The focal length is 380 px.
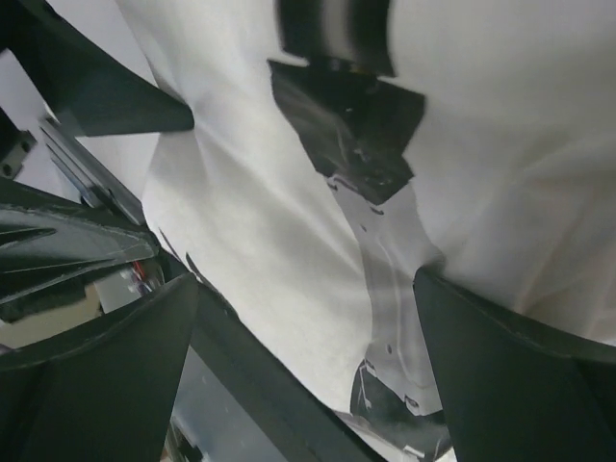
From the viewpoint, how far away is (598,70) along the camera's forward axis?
80 mm

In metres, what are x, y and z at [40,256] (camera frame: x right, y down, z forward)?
(-0.104, 0.008, 0.144)

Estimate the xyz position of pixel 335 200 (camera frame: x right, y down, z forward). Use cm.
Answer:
(1.1, -1.4, 15.3)

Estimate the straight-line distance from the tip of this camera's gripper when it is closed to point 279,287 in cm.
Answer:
3.4

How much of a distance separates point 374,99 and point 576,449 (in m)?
0.096

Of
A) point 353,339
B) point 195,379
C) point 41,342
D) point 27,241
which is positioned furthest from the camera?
point 195,379

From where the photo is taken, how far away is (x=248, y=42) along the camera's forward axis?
0.140 m

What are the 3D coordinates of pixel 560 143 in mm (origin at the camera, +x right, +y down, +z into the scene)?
(62, -23, 92)

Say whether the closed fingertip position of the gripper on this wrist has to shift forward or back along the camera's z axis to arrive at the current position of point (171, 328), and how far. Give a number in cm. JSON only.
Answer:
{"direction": "back", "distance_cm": 2.9}

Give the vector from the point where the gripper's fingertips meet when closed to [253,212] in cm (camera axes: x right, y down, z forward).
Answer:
(-2.6, -2.9, 3.4)

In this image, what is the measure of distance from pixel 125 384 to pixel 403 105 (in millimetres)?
105

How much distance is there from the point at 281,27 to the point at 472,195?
83 mm

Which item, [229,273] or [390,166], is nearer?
[390,166]

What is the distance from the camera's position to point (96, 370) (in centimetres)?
7.8

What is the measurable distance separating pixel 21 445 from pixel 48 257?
0.102 metres

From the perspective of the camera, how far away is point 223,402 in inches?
17.91

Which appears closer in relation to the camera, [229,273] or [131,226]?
[131,226]

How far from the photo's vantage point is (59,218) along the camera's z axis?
0.433 ft

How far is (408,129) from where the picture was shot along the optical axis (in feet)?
0.367

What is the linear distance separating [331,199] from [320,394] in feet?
0.331

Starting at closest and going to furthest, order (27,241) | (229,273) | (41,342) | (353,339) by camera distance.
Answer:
(41,342) → (27,241) → (353,339) → (229,273)

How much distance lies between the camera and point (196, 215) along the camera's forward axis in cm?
20.5

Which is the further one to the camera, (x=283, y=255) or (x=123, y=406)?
(x=283, y=255)

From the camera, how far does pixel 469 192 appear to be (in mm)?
110

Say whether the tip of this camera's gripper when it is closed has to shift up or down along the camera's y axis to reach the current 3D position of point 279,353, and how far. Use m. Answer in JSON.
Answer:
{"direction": "down", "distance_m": 0.045}

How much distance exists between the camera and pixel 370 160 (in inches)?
4.96

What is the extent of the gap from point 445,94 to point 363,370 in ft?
0.393
